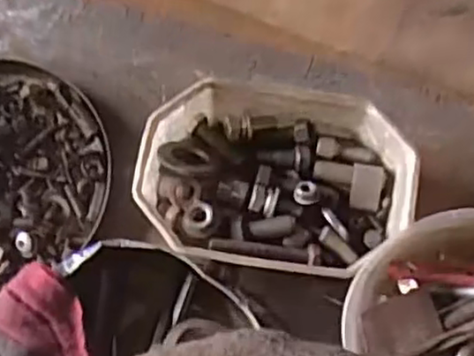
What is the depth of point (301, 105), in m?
0.454
